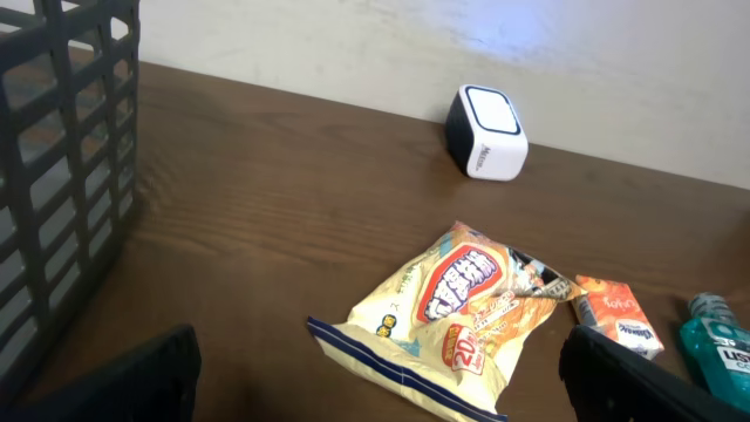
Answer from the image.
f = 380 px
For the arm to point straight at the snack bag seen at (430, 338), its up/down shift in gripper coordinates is 0.115 metres down.
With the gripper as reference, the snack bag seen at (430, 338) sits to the right.
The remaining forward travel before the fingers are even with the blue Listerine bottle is 0.169 metres.
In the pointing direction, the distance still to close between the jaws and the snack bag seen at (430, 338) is 0.120 metres.
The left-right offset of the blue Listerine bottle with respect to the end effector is 0.286 metres right.
